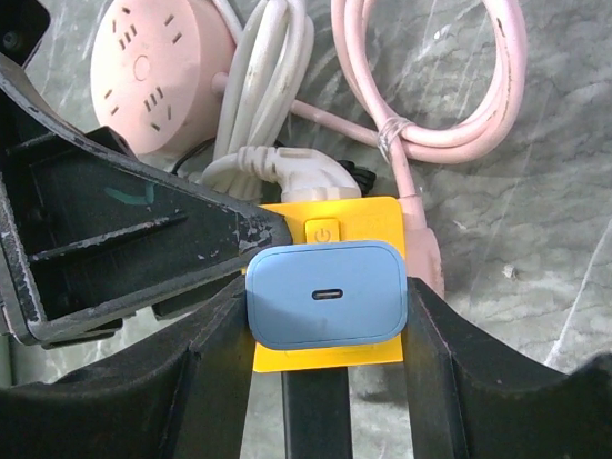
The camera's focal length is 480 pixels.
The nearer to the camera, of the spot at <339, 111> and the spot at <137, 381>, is the spot at <137, 381>.
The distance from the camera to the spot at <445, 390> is 7.7 centimetres.
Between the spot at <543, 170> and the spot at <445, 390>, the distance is 14.1 centimetres.
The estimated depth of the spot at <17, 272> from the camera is 15.4 centimetres.
